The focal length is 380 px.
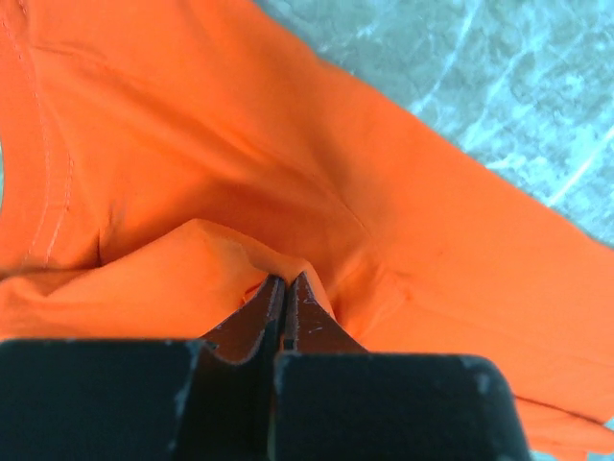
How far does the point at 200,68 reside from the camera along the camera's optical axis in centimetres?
15.3

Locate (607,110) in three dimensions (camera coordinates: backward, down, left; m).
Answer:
(-0.212, -0.070, -0.173)

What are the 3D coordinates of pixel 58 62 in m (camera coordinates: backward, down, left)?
(-0.139, -0.063, 0.092)

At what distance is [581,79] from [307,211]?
6.41 inches

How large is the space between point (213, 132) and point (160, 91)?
2.6 cm

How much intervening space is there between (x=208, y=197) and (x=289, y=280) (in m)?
0.074

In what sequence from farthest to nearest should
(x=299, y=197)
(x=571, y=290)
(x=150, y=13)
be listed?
(x=571, y=290), (x=299, y=197), (x=150, y=13)

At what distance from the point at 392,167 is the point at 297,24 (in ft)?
0.273

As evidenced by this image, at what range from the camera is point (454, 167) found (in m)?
0.207

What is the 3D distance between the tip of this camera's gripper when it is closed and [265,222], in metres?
0.052

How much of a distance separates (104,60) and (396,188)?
0.483ft

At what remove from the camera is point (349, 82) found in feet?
0.558

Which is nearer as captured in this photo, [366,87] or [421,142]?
[366,87]

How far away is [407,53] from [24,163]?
175 millimetres

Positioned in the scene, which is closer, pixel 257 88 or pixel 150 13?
pixel 150 13

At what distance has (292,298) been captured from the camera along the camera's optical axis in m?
0.113

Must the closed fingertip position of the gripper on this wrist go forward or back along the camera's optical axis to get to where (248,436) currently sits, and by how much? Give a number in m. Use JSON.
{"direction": "back", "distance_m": 0.085}

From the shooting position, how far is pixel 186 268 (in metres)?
0.182

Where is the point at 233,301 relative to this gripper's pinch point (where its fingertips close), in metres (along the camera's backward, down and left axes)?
(-0.043, 0.017, 0.031)

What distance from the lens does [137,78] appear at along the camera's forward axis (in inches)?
5.87

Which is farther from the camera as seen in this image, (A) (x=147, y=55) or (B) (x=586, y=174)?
(B) (x=586, y=174)

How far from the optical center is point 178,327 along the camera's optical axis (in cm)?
20.1

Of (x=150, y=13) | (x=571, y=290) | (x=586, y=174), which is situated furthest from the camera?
(x=571, y=290)

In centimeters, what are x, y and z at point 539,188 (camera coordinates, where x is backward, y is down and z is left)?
(-23.1, -2.7, -14.5)

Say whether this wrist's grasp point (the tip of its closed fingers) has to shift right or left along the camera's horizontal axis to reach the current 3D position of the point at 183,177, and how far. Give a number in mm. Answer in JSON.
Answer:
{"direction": "left", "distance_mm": 51}

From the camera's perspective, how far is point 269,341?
0.267 ft

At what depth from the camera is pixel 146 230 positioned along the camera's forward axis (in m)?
0.181
